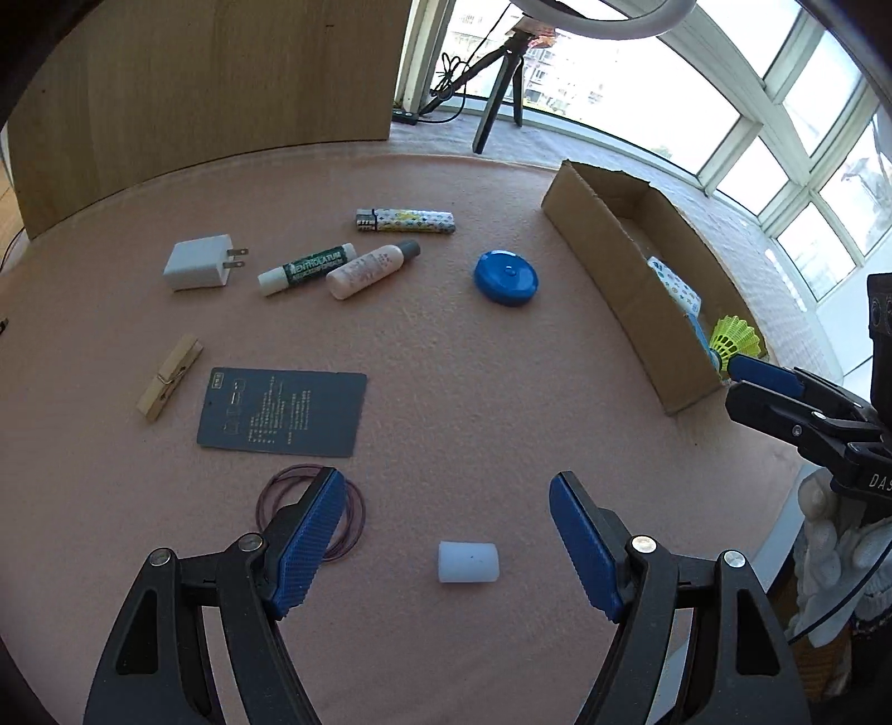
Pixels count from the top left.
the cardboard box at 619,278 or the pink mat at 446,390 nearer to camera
The pink mat, I think.
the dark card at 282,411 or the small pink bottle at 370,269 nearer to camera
The dark card, I think.
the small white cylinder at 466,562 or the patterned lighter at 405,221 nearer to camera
The small white cylinder, I think.
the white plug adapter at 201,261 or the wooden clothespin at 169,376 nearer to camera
The wooden clothespin, I think.
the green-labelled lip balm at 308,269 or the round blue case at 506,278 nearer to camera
The green-labelled lip balm, I think.
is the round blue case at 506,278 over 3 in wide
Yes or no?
no
